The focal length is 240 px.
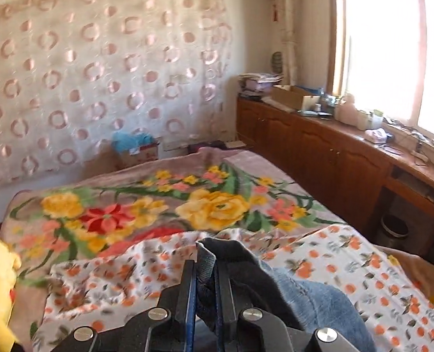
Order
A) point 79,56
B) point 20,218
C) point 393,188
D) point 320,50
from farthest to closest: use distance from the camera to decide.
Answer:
1. point 320,50
2. point 79,56
3. point 393,188
4. point 20,218

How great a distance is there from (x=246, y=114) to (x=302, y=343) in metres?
2.16

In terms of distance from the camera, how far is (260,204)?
1029 mm

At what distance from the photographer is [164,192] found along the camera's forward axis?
1.06 metres

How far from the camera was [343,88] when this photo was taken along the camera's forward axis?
5.599 ft

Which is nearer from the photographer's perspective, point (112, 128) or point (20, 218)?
point (20, 218)

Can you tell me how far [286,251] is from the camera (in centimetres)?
42.7

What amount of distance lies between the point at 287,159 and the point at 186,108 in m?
0.91

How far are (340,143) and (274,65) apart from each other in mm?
1143

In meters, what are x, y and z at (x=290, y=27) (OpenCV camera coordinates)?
(0.649, -1.320, 1.751)

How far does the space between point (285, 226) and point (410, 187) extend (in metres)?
0.84

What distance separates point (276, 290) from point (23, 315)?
2.191ft

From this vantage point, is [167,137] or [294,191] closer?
[294,191]

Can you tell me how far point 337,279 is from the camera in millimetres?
364

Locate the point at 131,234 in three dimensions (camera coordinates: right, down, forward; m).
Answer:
(-0.312, 0.209, 0.815)

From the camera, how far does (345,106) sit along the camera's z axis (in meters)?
1.54

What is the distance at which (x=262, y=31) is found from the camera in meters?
1.99

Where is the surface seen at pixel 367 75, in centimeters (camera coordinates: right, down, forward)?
(117.7, -82.7, 150.6)

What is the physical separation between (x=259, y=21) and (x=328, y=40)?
691 mm

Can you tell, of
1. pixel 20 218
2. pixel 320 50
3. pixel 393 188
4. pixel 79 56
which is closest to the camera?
pixel 20 218

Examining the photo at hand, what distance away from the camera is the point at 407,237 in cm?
130.9

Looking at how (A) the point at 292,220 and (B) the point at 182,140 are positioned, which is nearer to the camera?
(A) the point at 292,220

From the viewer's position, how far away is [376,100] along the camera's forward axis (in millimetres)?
1486
